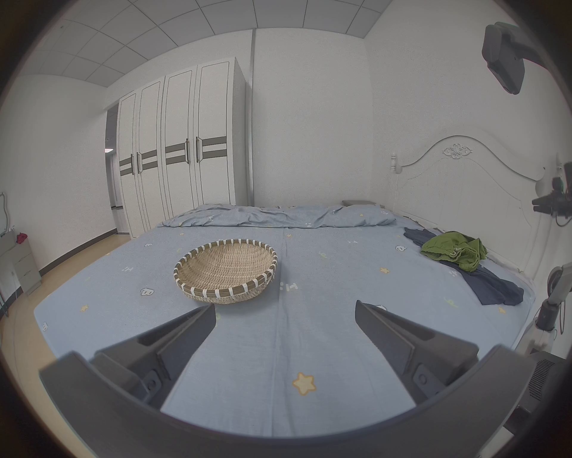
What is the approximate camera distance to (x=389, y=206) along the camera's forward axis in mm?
1383

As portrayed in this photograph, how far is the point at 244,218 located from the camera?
920mm

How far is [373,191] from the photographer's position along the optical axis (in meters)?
1.804

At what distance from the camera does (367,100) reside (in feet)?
4.857

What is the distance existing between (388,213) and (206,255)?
3.699ft

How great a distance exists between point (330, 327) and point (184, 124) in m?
1.809

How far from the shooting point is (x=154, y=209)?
1.387 meters

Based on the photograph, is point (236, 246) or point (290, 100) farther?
point (290, 100)

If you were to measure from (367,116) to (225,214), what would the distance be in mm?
2061

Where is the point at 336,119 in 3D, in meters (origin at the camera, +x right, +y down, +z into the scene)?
(0.620, -1.343, 1.598)

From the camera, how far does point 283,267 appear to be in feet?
1.625

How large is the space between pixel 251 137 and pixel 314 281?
1.804 m

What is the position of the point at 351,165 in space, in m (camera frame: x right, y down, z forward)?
(0.832, -0.800, 1.785)

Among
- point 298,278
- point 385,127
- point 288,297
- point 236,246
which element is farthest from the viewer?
point 385,127

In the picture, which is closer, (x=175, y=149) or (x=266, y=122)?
(x=175, y=149)

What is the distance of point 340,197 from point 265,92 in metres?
1.618

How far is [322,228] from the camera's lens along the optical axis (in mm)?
861

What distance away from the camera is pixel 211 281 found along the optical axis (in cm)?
40.8

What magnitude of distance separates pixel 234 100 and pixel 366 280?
1692 mm

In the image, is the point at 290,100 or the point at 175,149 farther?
the point at 290,100

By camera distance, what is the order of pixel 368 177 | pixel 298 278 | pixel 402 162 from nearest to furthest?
1. pixel 298 278
2. pixel 402 162
3. pixel 368 177

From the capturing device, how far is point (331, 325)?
284 millimetres

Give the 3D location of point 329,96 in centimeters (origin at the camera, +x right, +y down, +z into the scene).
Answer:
(53.6, -162.2, 149.5)
